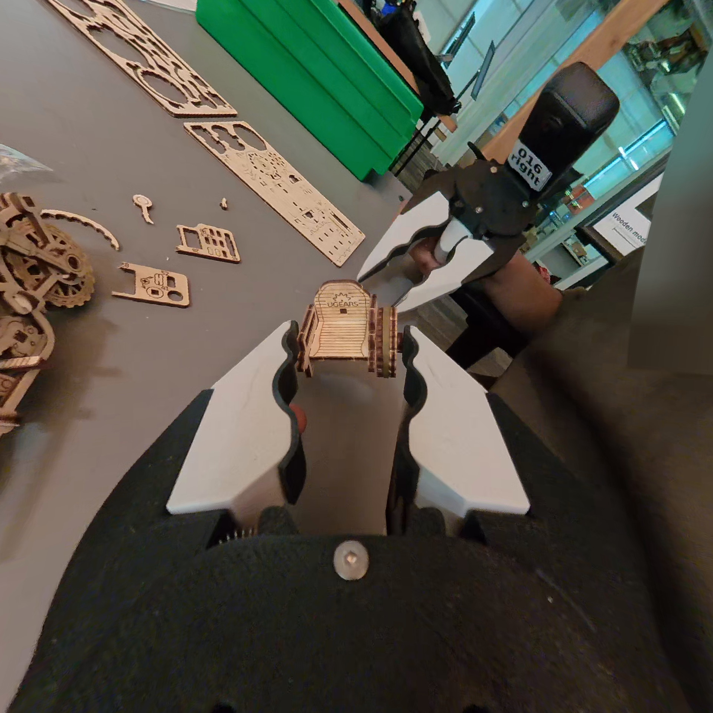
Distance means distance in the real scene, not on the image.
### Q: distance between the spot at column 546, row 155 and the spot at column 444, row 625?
Looks like 27.8 cm.

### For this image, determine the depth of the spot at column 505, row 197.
I'd say 25.3 cm.

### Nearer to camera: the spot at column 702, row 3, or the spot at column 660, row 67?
The nearer one is the spot at column 702, row 3.

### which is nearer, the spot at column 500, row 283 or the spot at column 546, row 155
That's the spot at column 546, row 155.

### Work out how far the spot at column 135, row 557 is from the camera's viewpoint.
Its depth is about 5.4 cm.

